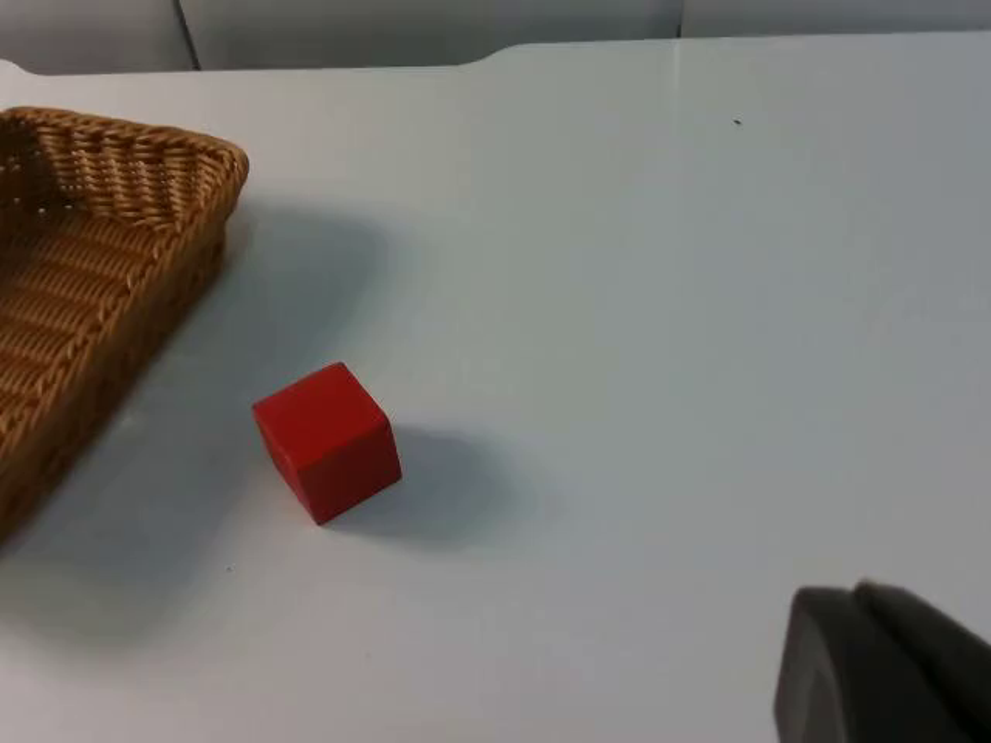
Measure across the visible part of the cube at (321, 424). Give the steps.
Actual size ≈ 6.8 cm
Opposite edges: (296, 382), (365, 500)
Size in the image = √((365 - 296)² + (500 - 382)²) = 137 px
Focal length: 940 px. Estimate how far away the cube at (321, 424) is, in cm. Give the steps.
Distance = focal length × actual size / size in the image = 940 × 6.8 / 137 = 46.7 cm
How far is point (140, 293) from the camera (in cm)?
50.4
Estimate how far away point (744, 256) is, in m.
0.582
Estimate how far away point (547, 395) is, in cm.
51.7
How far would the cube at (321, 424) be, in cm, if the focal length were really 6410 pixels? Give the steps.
Distance = focal length × actual size / size in the image = 6410 × 6.8 / 137 = 318.2 cm
